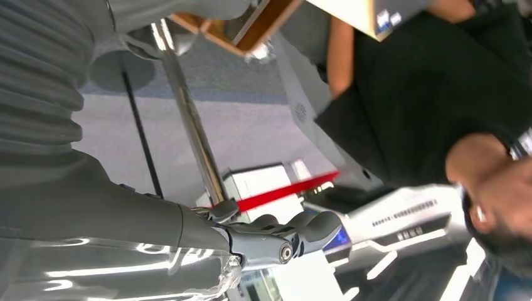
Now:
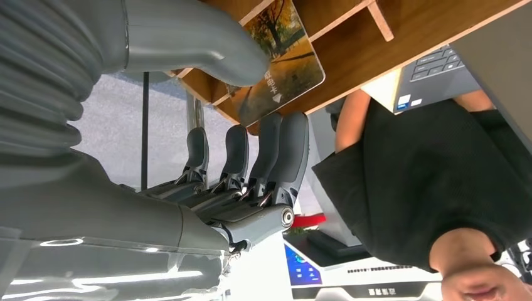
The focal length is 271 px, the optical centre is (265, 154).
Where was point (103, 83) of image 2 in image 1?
[88, 103]
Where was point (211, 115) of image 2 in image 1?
[201, 107]
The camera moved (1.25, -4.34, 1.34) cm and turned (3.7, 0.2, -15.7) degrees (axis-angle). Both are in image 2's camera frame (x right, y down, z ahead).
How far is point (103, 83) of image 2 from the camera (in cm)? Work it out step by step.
In image 1: (88, 103)
Lens distortion: small
With the camera's turn undone = (88, 103) rotated by (-3.7, -0.2, 15.7) degrees = (107, 75)
Shift in y = 75 - 83 = -8 px, too small to triangulate
Estimated depth: about 135.9 cm
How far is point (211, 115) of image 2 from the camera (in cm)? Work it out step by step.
In image 1: (201, 107)
Lens distortion: small
With the camera's turn undone = (201, 107) rotated by (-3.7, -0.2, 15.7) degrees = (213, 109)
Shift in y = 109 - 115 = -6 px, too small to triangulate
Estimated depth: about 187.2 cm
